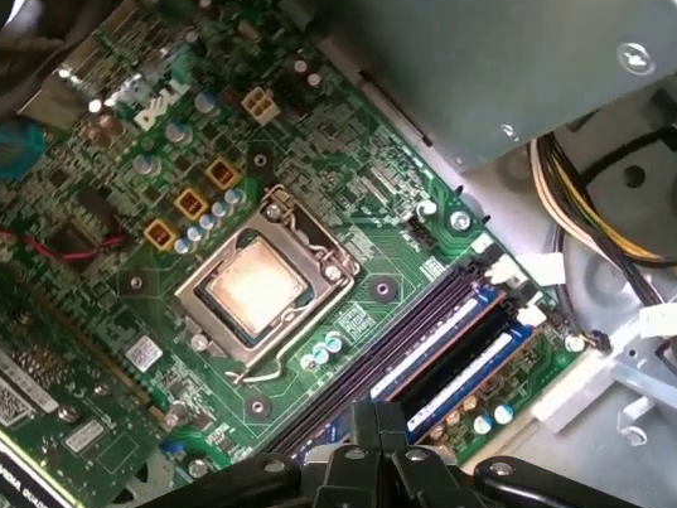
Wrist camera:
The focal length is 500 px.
### the spot at pixel [61, 419] or the spot at pixel [608, 405] nearer to camera
spot at pixel [61, 419]

### the spot at pixel [78, 6] or the spot at pixel [169, 299] nearer to camera
spot at pixel [78, 6]

### the spot at pixel [289, 396] or the spot at pixel [39, 506] nearer to camera
spot at pixel [39, 506]

### Would the spot at pixel [167, 349] be more than 0.091 meters from the camera in this shot?
Yes

### Distance from the spot at pixel [169, 299] to the spot at pixel [61, 419] in meters?
0.065

